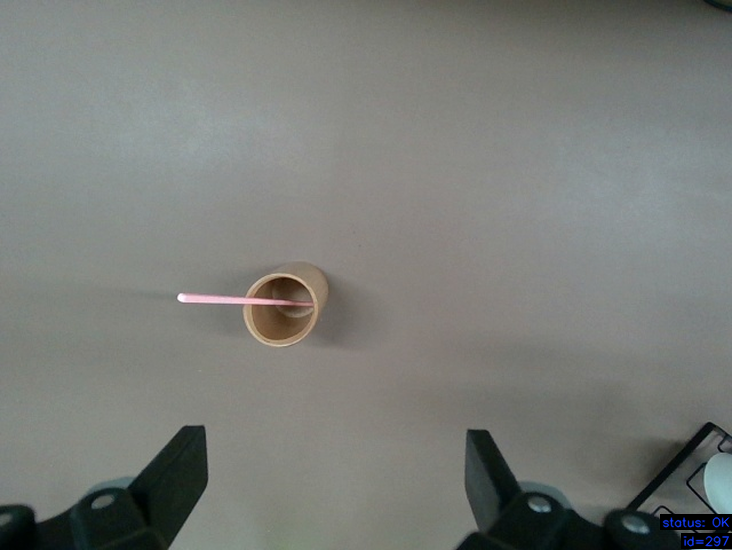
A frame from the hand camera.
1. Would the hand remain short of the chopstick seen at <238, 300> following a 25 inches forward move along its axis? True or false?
false
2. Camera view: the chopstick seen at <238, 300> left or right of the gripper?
left
